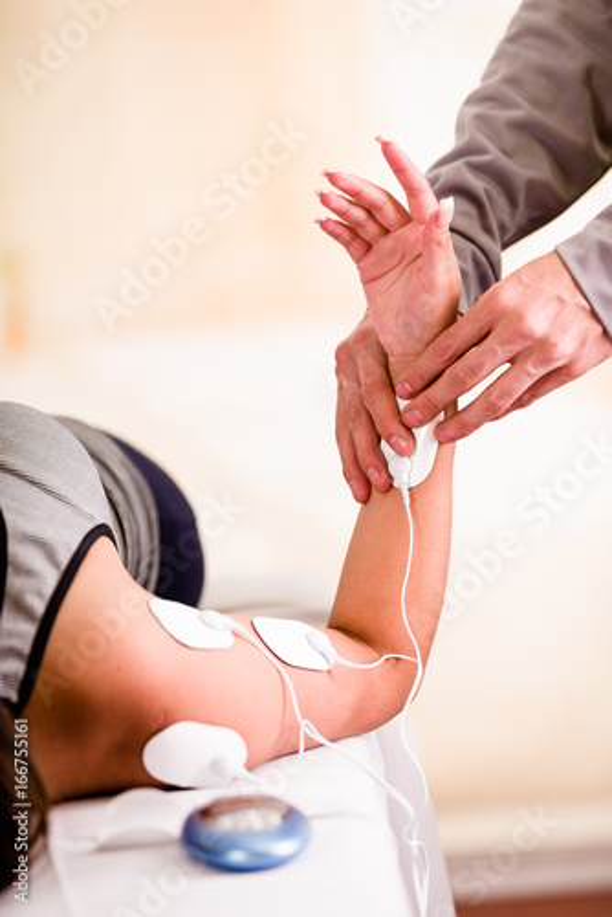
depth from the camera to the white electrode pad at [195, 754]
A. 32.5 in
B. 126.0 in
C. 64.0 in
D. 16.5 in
A
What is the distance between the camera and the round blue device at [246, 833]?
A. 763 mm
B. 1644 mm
A
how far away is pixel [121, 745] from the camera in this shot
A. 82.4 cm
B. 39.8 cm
A
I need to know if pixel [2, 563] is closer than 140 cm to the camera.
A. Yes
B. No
A
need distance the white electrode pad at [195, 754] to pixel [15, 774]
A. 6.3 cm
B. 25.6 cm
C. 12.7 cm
C
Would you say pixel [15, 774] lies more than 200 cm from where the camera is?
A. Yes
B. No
B
